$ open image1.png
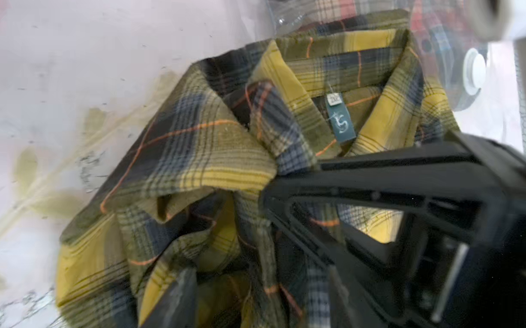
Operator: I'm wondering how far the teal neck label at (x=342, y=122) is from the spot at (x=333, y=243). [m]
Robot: Somewhere around 0.114 metres.
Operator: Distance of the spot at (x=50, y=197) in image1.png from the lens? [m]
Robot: Around 0.183 metres.
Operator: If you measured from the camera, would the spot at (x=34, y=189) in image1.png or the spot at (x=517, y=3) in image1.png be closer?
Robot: That's the spot at (x=517, y=3) in image1.png.
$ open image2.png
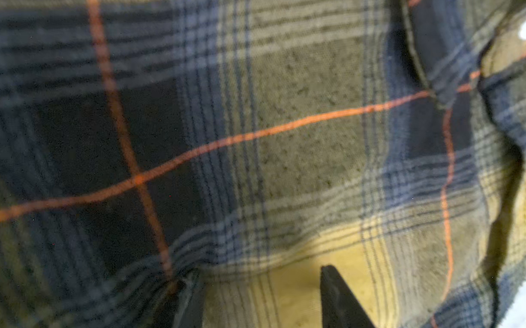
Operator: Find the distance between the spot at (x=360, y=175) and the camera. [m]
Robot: 0.107 metres or so.
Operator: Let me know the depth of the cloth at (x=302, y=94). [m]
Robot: Roughly 0.088 metres from the viewpoint.
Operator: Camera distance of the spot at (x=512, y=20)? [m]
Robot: That's 0.095 metres.
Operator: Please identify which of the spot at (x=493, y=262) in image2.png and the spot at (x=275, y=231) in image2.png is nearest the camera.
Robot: Closer: the spot at (x=275, y=231) in image2.png
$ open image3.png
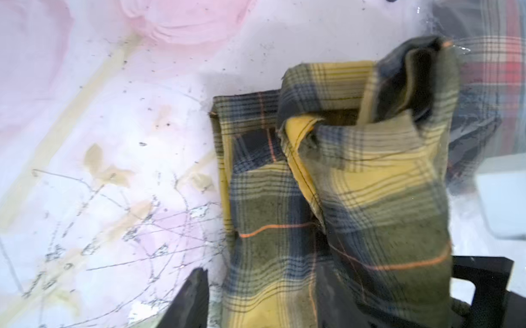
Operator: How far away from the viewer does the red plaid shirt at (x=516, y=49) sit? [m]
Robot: It's 0.265 metres away.
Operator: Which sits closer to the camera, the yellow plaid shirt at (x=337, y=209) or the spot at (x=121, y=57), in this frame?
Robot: I'd say the yellow plaid shirt at (x=337, y=209).
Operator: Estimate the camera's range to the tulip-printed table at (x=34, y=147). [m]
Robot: Maybe 0.197 metres.
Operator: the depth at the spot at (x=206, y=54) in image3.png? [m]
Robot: Around 0.229 metres.
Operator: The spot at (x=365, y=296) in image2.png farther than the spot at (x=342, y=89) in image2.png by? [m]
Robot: The spot at (x=365, y=296) in image2.png is farther by 0.032 metres.
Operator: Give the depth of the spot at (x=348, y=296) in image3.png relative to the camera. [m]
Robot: That's 0.085 metres.
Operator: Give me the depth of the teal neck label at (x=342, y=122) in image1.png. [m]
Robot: Approximately 0.213 metres.
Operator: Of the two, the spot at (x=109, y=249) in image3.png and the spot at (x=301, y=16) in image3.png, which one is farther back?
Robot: Probably the spot at (x=301, y=16) in image3.png.
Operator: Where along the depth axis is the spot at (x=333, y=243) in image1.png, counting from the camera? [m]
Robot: The camera is 0.120 metres from the spot at (x=333, y=243) in image1.png.
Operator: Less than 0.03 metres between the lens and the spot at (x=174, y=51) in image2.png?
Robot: No.
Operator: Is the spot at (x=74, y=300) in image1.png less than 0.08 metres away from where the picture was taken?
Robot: No.
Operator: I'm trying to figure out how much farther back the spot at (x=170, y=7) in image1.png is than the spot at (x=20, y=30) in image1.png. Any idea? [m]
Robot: Approximately 0.045 metres.
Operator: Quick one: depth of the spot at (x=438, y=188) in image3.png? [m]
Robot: 0.138 metres or so.
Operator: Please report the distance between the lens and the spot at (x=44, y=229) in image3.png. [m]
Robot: It's 0.203 metres away.
